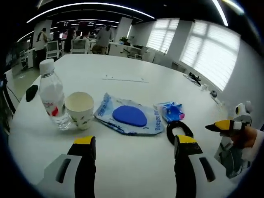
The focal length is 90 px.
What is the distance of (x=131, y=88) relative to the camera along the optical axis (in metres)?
0.427

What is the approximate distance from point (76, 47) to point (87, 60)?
1741mm

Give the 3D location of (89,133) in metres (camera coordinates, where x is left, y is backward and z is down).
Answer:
(0.120, -0.192, 0.093)

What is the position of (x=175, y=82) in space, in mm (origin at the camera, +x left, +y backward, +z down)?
(-381, -751, -152)

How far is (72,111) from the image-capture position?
14.2 cm

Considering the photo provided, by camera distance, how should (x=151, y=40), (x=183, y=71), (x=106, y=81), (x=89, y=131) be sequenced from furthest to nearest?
(x=151, y=40) > (x=183, y=71) > (x=106, y=81) > (x=89, y=131)

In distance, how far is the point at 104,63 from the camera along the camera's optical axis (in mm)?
612

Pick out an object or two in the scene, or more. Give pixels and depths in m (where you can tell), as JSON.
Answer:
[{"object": "long white strip", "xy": [123, 78], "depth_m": 0.490}, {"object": "clear water bottle", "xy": [51, 99]}, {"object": "white table", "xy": [136, 88], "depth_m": 0.436}, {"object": "small blue packet", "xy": [172, 111], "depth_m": 0.355}, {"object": "black coiled cable", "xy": [178, 131]}, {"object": "clear bag", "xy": [130, 116]}]

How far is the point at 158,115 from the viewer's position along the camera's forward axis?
292 millimetres

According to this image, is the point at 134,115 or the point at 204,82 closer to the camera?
the point at 134,115

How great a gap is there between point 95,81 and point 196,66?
257.3 cm

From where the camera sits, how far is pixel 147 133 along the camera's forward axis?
0.775 feet

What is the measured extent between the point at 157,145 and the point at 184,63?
279.3 cm

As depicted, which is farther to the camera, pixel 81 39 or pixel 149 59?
pixel 149 59

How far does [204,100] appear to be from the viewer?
0.695 m

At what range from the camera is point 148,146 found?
0.214m

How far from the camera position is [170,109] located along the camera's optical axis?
349mm

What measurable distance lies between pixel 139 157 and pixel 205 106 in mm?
710
